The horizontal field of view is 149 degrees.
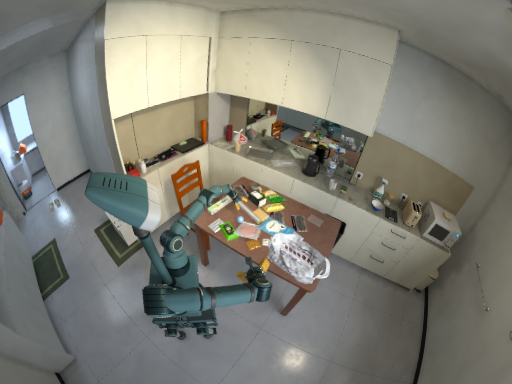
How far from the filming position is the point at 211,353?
1313mm

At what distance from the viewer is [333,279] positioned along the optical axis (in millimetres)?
2063

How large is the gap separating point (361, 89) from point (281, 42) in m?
0.865

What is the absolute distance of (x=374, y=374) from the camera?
3.585 ft

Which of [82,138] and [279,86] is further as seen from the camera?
[82,138]

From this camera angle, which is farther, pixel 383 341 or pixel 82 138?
pixel 82 138

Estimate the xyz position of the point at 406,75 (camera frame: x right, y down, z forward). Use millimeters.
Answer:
(1461, -1131, 1251)

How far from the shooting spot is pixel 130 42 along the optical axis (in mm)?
1013

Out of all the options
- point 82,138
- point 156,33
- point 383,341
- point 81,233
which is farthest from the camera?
point 82,138

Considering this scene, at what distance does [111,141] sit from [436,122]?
320.4 centimetres

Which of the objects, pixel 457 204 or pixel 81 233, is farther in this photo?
pixel 81 233

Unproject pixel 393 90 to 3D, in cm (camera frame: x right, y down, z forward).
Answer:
(136.3, -100.6, 141.1)

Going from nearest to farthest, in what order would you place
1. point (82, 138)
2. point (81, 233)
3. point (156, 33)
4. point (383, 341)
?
point (156, 33)
point (383, 341)
point (81, 233)
point (82, 138)

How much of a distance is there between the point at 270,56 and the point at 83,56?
208.1cm

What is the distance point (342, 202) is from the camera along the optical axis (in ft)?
6.184

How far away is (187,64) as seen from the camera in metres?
1.629

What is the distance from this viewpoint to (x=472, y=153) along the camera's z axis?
43.82 inches

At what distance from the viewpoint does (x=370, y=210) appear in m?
1.802

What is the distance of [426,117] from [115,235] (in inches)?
155.43

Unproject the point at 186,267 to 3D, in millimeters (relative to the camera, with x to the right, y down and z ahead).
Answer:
(-406, 442, 1034)

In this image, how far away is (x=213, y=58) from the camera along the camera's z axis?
186.4 centimetres

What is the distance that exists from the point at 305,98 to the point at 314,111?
0.152 meters

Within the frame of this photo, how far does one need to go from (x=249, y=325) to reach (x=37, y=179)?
574.9 cm
